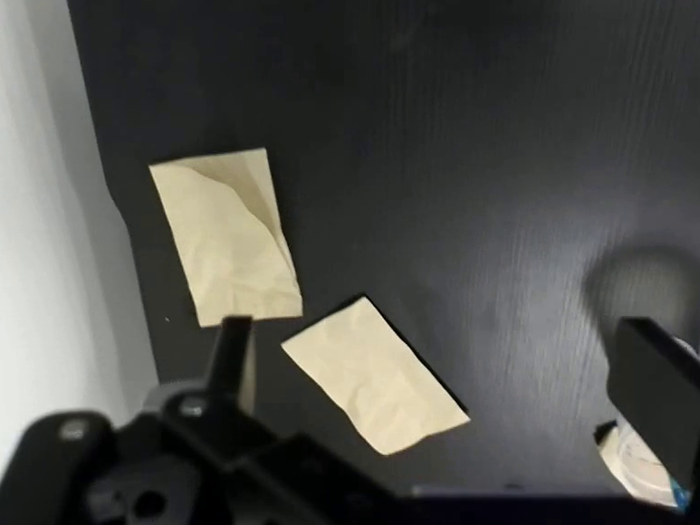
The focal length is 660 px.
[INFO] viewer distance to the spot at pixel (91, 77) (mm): 536
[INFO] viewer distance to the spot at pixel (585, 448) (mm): 645
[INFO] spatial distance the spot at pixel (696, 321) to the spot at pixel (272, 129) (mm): 379
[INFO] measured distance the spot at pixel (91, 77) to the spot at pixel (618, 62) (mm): 402
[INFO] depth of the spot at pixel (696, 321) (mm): 561
